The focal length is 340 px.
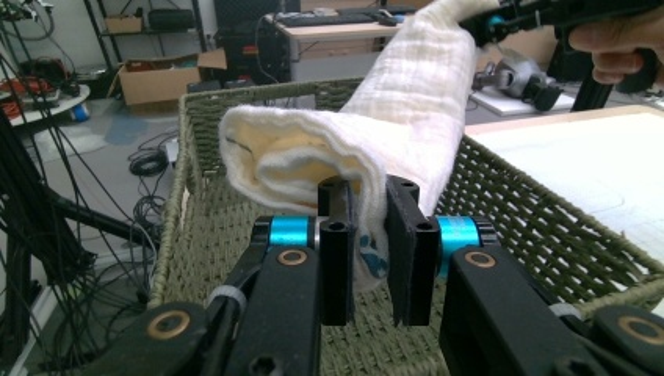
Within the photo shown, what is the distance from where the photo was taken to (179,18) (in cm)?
259.1

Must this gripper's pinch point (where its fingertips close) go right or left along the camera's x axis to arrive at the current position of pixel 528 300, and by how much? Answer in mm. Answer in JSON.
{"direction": "right", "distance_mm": 24}

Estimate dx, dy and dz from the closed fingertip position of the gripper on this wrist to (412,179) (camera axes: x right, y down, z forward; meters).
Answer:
(0.025, -0.011, 0.034)

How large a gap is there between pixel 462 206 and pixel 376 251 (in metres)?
0.250

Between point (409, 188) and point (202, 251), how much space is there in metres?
0.296

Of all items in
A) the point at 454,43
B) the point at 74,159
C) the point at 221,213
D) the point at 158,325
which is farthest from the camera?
the point at 74,159

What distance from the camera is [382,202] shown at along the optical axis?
9.8 centimetres

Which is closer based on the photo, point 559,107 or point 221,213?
point 221,213

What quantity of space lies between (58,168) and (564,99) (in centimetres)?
319.0

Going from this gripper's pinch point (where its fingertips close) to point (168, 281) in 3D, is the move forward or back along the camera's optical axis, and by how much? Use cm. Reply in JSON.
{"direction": "forward", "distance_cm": 7.9}

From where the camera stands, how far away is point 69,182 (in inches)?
66.12

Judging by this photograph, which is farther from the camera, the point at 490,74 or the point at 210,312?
the point at 490,74

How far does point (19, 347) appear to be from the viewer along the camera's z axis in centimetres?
96.5

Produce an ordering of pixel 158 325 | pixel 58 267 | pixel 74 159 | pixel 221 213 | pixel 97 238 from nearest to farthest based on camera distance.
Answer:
pixel 158 325
pixel 221 213
pixel 58 267
pixel 97 238
pixel 74 159

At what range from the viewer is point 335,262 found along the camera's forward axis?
7.9cm

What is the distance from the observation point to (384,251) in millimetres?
98

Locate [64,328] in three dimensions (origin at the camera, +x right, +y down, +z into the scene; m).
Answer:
(-0.820, 0.430, 1.034)

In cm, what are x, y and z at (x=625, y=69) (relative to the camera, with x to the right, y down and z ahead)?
(21.8, -8.8, 25.0)

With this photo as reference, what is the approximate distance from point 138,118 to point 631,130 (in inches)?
100.25

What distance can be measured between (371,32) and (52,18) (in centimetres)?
239.3

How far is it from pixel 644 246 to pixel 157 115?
2585 mm

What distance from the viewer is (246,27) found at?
2.599 metres

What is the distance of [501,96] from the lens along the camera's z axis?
8.201ft

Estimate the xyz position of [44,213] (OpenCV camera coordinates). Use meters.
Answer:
(-0.850, 0.076, 0.995)

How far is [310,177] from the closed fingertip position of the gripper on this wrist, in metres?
0.023

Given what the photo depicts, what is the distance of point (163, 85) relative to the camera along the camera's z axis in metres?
2.279

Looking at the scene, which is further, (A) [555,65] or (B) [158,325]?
(A) [555,65]
